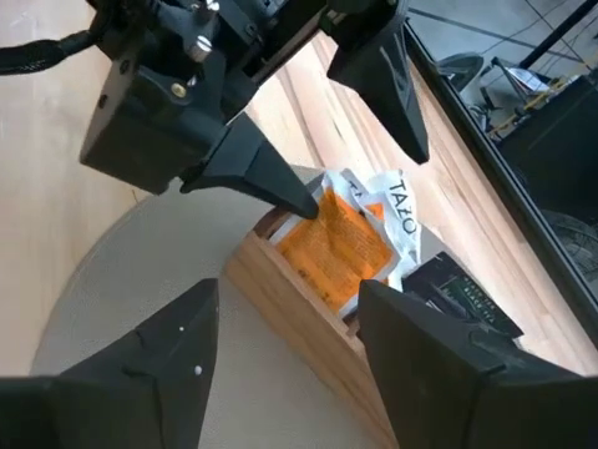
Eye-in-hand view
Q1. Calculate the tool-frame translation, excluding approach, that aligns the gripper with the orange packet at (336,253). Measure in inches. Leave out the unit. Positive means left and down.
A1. (-1.4, 1.7)

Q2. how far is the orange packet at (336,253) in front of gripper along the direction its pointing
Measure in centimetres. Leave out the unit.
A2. 12.0

